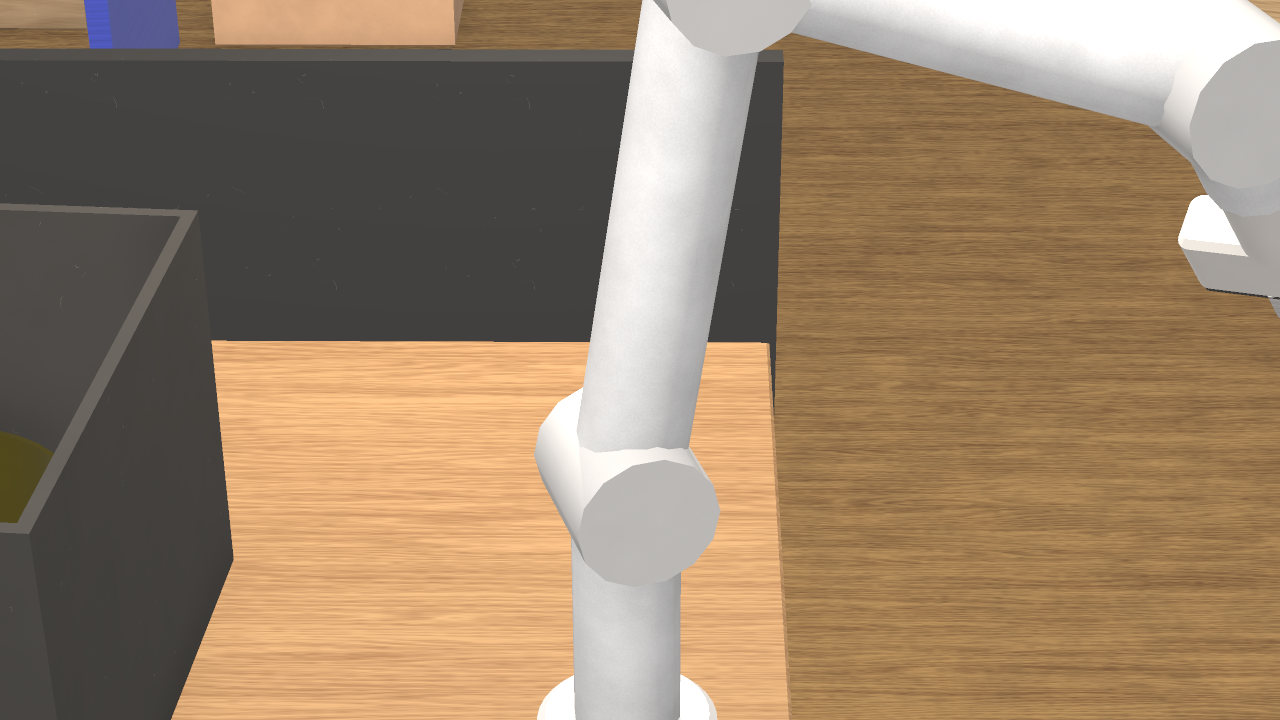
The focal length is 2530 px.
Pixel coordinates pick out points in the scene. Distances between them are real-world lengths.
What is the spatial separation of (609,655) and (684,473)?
0.112 meters

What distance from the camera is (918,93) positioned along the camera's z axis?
4.157 m

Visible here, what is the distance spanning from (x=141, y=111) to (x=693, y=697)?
656 millimetres

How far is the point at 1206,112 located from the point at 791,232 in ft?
8.799

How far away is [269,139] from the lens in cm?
170.2

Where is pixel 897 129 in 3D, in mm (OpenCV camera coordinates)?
(411, -368, 4037)

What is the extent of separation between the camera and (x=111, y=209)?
1315mm

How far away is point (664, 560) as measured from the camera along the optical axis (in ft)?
3.814

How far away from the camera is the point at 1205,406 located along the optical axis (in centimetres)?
329.7

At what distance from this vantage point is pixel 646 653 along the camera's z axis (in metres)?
1.200

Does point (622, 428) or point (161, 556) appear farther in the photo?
point (161, 556)

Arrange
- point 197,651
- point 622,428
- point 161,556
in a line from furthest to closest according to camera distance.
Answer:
1. point 197,651
2. point 161,556
3. point 622,428

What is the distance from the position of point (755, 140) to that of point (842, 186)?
217.8 cm

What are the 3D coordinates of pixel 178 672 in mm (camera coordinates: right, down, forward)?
(-239, 162, 1312)

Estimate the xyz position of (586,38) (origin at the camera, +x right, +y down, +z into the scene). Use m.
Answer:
(-0.092, -0.555, 4.361)

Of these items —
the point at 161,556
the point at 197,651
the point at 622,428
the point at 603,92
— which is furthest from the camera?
the point at 603,92

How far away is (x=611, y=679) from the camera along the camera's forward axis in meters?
1.207

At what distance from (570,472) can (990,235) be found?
2.630 metres

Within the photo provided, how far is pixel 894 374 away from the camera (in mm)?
3371

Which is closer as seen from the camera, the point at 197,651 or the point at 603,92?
the point at 197,651

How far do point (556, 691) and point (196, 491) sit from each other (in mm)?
227

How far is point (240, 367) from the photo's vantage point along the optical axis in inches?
63.39

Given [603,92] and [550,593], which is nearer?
[550,593]
